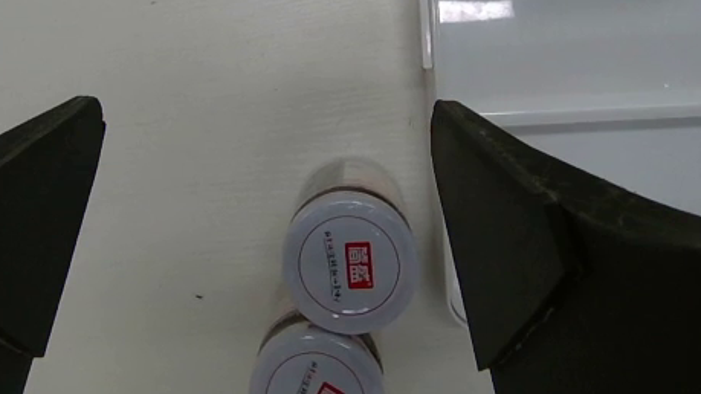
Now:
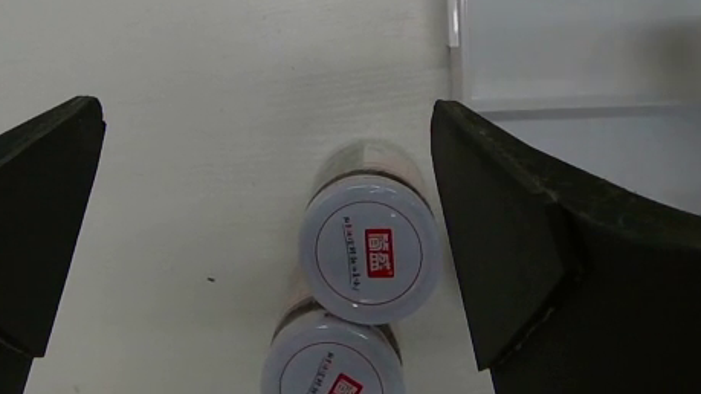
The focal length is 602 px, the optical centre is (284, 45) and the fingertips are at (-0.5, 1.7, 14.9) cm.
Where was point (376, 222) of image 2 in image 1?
[355, 235]
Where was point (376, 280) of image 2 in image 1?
[356, 291]
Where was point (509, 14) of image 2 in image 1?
[479, 36]
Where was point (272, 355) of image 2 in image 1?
[259, 365]
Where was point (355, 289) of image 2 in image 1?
[336, 300]
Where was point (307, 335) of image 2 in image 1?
[292, 345]
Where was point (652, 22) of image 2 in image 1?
[614, 41]
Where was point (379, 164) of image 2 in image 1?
[358, 180]
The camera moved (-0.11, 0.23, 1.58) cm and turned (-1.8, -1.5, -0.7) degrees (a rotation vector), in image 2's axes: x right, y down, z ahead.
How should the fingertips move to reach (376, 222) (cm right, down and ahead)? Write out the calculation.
In image 1: (355, 235)
Lens distortion: small
With the camera's turn undone = (355, 235) rotated by (1.8, 1.5, 0.7) degrees = (368, 216)
Parallax in x = 368 - 376 = -8 px, too small to triangulate
Depth by eye ≈ 24.8 cm
Right of the camera = (x - centre x) · depth / focal length = (376 - 284) · 24.8 / 602 = 3.8 cm
Down from the camera = (y - centre y) · depth / focal length = (222 - 45) · 24.8 / 602 = 7.3 cm
From the fingertips = (right, down, depth) - fingertips = (3.8, 7.3, 24.8) - (-0.5, 1.7, 14.9) = (4.3, 5.6, 9.9) cm
If I closed now, would that point be between the fingertips? no
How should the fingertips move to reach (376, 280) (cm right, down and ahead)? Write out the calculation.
In image 1: (356, 291)
Lens distortion: small
With the camera's turn undone = (356, 291) rotated by (1.8, 1.5, 0.7) degrees = (368, 271)
Parallax in y = 271 - 280 = -9 px, too small to triangulate
Depth by eye ≈ 24.9 cm
Right of the camera = (x - centre x) · depth / focal length = (376 - 284) · 24.9 / 602 = 3.8 cm
Down from the camera = (y - centre y) · depth / focal length = (280 - 45) · 24.9 / 602 = 9.7 cm
From the fingertips = (right, down, depth) - fingertips = (3.8, 9.7, 24.9) - (-0.5, 1.7, 14.9) = (4.3, 8.0, 10.0) cm
If I closed now, would that point be between the fingertips? no
